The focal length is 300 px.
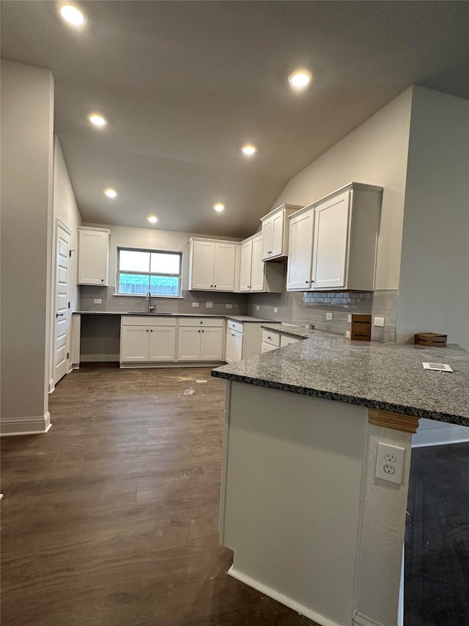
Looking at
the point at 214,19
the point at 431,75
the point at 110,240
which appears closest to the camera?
the point at 214,19

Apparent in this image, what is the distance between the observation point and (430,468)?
7.63 feet

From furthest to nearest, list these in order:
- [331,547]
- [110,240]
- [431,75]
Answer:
[110,240] > [431,75] > [331,547]

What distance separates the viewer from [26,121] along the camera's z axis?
2.41 meters

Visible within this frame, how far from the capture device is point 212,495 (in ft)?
6.12

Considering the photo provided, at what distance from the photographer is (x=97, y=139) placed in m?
3.56

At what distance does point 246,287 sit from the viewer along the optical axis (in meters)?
5.30

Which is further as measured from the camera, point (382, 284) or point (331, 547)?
point (382, 284)

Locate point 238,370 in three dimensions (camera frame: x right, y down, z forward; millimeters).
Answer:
(18, 249, 1306)

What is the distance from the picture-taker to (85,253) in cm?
496

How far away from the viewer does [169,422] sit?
2906mm

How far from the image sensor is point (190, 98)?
9.14ft

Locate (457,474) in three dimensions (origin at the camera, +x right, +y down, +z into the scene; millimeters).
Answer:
(1673, 1209, 2246)

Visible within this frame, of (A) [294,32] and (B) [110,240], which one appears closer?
(A) [294,32]

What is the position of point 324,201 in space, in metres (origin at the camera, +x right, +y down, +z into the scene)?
(0.92, -1.14, 3.06)

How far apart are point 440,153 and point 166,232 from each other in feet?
14.5

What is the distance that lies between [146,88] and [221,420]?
124 inches

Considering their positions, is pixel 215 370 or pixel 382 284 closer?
pixel 215 370

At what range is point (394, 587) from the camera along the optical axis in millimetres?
1023

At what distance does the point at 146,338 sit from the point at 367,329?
140 inches

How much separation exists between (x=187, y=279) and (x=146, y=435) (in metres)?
3.60

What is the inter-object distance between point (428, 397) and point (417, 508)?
51.2 inches

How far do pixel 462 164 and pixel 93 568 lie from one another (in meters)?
3.81
